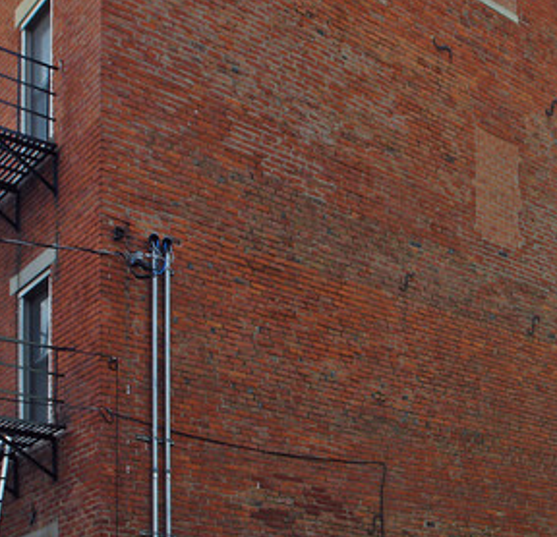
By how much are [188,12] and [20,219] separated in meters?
3.38

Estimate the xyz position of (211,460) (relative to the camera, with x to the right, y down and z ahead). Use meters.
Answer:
(-0.75, 2.17, 14.70)

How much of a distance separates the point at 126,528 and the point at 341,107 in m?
6.38

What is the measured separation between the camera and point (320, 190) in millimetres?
16643

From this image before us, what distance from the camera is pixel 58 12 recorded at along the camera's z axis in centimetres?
1621

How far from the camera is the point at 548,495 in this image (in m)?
18.7

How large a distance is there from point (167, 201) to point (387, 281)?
357 centimetres

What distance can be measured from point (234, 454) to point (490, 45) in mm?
8219

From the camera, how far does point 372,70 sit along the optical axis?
58.3 feet

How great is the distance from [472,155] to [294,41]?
141 inches

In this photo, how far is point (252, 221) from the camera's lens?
15813mm

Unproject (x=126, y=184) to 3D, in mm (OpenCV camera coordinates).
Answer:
(-1699, -944, 14789)

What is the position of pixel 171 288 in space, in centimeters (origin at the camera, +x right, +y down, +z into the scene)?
(-120, 23, 1477)

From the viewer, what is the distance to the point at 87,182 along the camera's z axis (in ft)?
48.9

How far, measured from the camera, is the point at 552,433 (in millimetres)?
19073

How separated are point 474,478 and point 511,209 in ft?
13.8

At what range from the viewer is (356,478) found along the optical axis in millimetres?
16127

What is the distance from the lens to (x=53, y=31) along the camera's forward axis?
1629cm
